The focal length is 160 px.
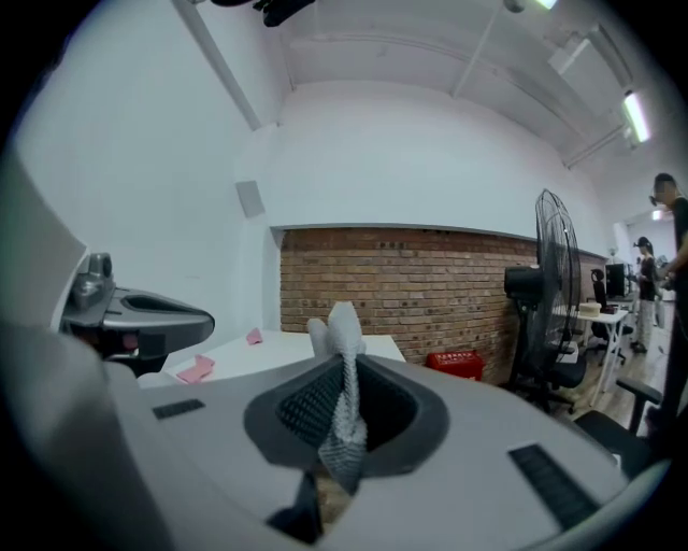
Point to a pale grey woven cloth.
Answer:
[345, 398]

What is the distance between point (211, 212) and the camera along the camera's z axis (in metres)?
0.644

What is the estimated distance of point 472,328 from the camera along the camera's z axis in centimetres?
105.3

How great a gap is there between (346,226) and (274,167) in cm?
69.5

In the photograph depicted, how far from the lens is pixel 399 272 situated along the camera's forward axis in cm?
109.7

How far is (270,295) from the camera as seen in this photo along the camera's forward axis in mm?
991

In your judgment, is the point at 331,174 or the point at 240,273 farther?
the point at 331,174

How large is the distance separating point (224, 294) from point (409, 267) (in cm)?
116.9

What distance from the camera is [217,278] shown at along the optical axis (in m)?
0.713

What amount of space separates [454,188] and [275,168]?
1.316 meters

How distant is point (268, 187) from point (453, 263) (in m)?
1.411

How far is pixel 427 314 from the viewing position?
107.2 cm

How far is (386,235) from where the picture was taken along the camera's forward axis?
3.668 ft

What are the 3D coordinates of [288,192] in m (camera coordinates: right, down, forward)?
(-0.421, -0.557, 0.992)

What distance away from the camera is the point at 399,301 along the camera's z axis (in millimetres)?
1082

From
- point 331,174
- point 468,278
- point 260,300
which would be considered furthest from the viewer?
point 468,278

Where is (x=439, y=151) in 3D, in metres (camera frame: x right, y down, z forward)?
(0.702, -0.975, 1.006)

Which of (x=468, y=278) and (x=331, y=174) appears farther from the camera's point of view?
(x=468, y=278)
